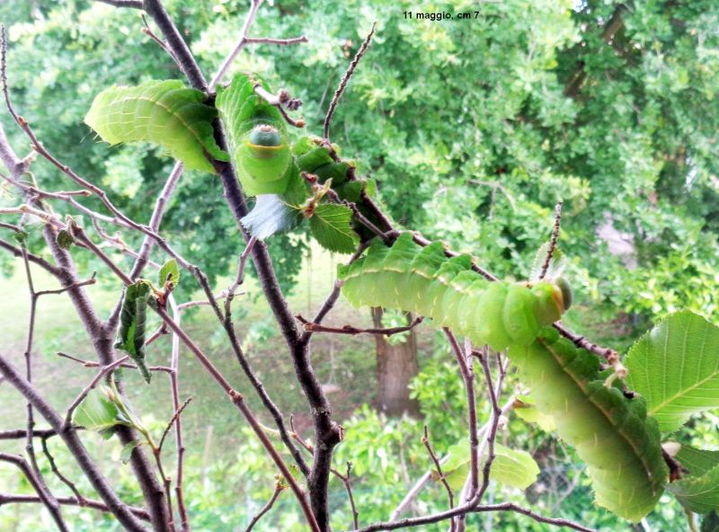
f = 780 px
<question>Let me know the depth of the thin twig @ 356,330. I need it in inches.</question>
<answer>Approximately 7.0 inches</answer>
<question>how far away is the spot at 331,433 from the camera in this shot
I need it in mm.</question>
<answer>Approximately 195 millimetres</answer>
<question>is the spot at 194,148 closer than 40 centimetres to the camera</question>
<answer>Yes</answer>
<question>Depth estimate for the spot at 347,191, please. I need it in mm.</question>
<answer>Approximately 176 millimetres</answer>
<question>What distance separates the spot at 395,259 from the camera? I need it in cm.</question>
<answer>Approximately 17.1 centimetres</answer>
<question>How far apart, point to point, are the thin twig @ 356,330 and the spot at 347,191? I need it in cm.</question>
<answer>Approximately 3.1 centimetres</answer>
